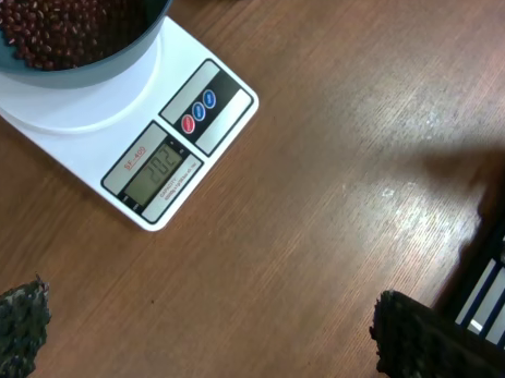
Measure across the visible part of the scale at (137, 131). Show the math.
Physical size ≈ 15.1 cm
Opposite edges: (57, 161), (170, 19)
Size in pixels = √((170 − 57)² + (161 − 19)²) = 181 px
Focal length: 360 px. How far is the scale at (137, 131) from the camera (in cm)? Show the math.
Distance = focal length × physical size / size in pixels = 360 × 15.1 / 181 = 30.0 cm
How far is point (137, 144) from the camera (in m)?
0.288
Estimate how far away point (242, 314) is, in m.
0.307
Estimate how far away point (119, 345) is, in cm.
28.9
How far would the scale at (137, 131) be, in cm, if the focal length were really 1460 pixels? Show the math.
Distance = focal length × physical size / size in pixels = 1460 × 15.1 / 181 = 121.8 cm
